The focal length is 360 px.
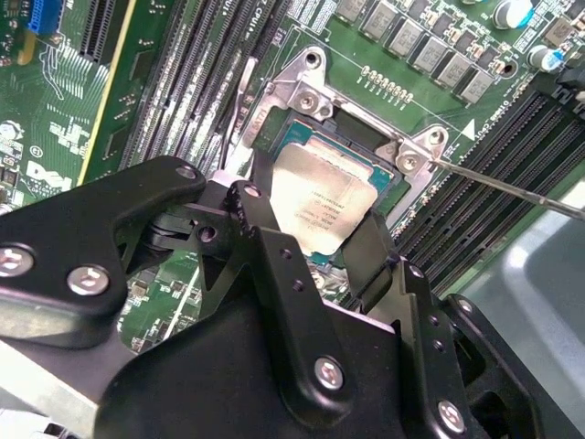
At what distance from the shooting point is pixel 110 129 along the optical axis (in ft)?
0.396

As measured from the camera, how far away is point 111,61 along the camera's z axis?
0.430 ft

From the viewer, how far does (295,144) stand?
138mm

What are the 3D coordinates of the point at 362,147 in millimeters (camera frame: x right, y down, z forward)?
(28, -27, 144)

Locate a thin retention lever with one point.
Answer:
(513, 191)

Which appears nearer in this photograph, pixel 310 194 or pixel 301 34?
pixel 301 34

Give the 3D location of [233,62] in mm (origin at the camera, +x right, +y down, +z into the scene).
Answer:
(-21, -56, 130)

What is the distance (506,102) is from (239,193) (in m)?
0.105

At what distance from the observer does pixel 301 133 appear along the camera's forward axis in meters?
0.137

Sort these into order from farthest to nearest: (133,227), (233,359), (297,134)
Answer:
(297,134) → (133,227) → (233,359)

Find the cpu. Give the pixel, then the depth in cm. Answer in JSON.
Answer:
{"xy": [320, 197], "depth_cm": 14.7}

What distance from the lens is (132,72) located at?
0.373 feet

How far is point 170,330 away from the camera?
20.4cm

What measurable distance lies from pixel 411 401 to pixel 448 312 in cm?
4.8

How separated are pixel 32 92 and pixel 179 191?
0.296 feet

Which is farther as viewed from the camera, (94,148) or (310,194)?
(310,194)

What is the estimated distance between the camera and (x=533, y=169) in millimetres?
145

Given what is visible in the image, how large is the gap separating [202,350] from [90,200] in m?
0.042

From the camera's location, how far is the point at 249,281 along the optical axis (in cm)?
9.3
